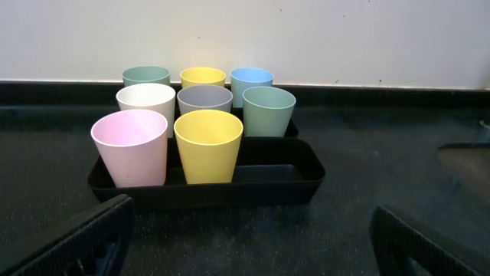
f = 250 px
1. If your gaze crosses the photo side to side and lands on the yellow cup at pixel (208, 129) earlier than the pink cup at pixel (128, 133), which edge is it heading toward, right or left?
left
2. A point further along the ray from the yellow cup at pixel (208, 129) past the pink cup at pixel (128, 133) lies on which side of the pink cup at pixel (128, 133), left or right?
left
